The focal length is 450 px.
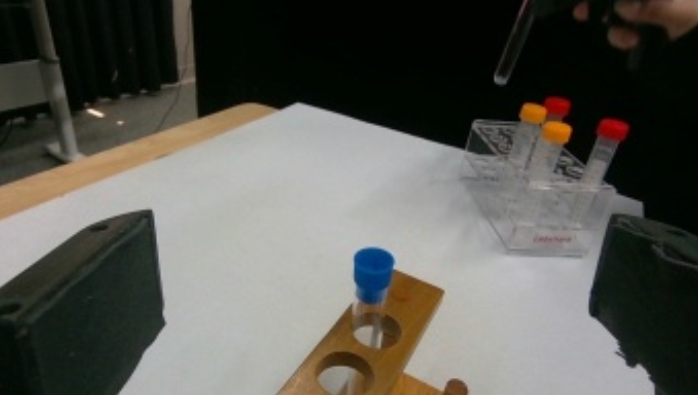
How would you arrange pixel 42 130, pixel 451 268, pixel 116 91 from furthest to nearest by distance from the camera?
pixel 116 91 → pixel 42 130 → pixel 451 268

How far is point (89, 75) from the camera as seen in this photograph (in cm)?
217.7

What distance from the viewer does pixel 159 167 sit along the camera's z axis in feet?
1.597

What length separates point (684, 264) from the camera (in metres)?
0.070

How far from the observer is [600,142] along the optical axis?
38.4cm

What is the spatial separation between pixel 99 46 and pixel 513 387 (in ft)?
8.166

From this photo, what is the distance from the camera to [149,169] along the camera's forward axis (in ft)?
1.578

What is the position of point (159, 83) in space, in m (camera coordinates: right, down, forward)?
(-1.096, -0.660, 2.561)

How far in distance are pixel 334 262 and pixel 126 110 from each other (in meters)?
2.273

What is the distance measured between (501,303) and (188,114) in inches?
88.91

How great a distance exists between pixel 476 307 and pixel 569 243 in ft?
0.443

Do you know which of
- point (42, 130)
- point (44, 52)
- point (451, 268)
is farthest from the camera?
point (42, 130)

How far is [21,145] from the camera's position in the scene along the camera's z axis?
182.7cm

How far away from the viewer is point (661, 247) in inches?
2.96

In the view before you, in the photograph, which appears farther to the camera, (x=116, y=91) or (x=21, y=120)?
(x=116, y=91)

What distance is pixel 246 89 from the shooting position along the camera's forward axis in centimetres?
159.4

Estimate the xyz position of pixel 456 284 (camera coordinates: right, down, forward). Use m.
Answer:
(0.088, 0.072, 0.369)

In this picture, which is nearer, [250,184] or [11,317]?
[11,317]

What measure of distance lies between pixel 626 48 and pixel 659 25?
0.031 meters

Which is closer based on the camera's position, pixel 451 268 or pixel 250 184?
pixel 451 268

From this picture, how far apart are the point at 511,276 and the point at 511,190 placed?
9.1cm

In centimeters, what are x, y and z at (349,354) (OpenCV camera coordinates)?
(0.0, 6.6, 18.4)

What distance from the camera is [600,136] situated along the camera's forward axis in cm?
38.2
